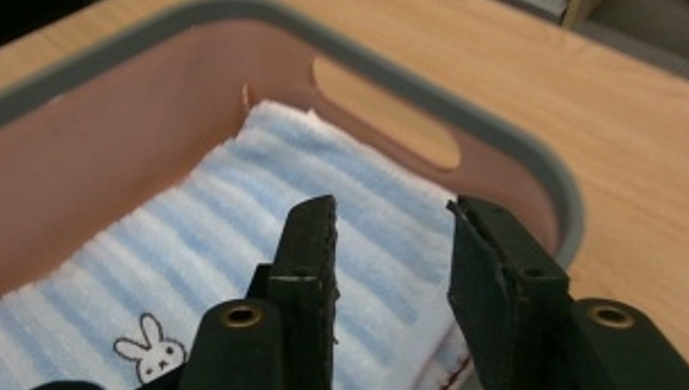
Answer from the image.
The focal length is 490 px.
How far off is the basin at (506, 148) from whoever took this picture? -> Roughly 17.1 cm.
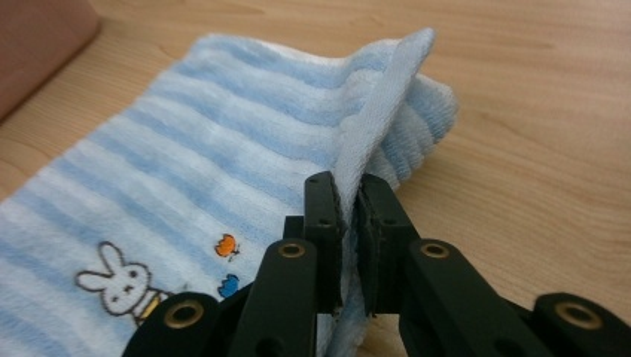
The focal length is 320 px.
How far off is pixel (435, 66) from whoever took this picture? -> Roughly 17.3 cm.
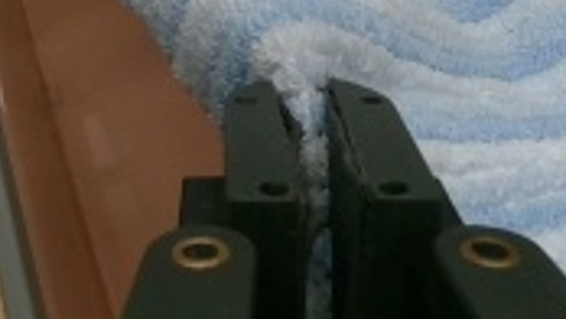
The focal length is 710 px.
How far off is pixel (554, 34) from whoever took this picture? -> Roughly 16.8 cm.
